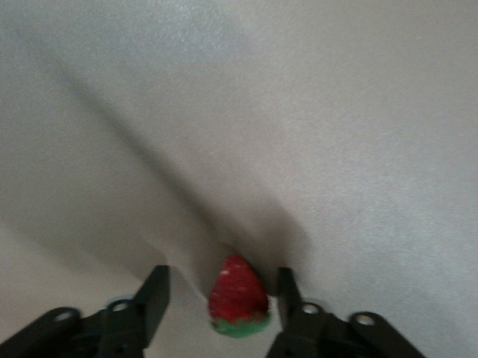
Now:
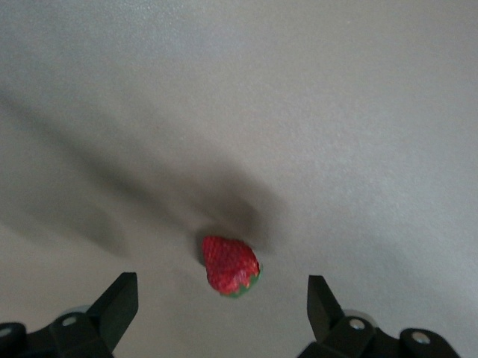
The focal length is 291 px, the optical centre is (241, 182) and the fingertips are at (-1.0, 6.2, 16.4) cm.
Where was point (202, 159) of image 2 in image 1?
[232, 178]
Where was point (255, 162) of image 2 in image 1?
[291, 188]
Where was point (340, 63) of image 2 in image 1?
[404, 83]
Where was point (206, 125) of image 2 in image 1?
[241, 141]
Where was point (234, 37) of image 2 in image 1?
[283, 46]
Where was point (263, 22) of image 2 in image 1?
[318, 31]
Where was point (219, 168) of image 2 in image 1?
[250, 191]
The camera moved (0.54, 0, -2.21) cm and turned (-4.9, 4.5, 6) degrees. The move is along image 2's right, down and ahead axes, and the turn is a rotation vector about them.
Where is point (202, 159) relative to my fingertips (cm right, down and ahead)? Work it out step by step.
Same point in image 1: (232, 178)
Lens distortion: small
Without the rotation = (232, 178) rotated by (4.9, -4.5, -6) degrees = (207, 155)
Shift in x = 207 - 202 = 5 px, too small to triangulate
Depth by eye ≈ 16.5 cm
Right of the camera = (x - centre x) * depth / focal length = (202 - 241) * 16.5 / 291 = -2.2 cm
Down from the camera = (y - centre y) * depth / focal length = (159 - 182) * 16.5 / 291 = -1.3 cm
Offset = (right, down, depth) - fingertips = (-2.2, -1.3, 16.5) - (-1.0, 6.2, 16.4) = (-1.2, -7.5, 0.1) cm
Would the fingertips close on that exact spot? no
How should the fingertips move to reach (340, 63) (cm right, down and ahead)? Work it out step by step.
Same point in image 1: (404, 83)
Lens distortion: small
Without the rotation = (404, 83) rotated by (4.9, -4.5, -6) degrees = (368, 43)
Shift in x = 368 - 340 = 28 px
Pixels from centre = 368 - 241 = 127 px
Depth = (focal length * move right - pixels from centre * move ahead) / shift = (291 * 0.54 - 127 * (-2.21)) / 28 = (157.14 - (-280.67)) / 28 = 437.81 / 28 = 15.6 cm
Right of the camera ≈ 5.4 cm
Down from the camera ≈ -6.5 cm
Offset = (right, down, depth) - fingertips = (5.4, -6.5, 15.6) - (-1.0, 6.2, 16.4) = (6.4, -12.7, -0.8) cm
Would the fingertips close on that exact spot? no
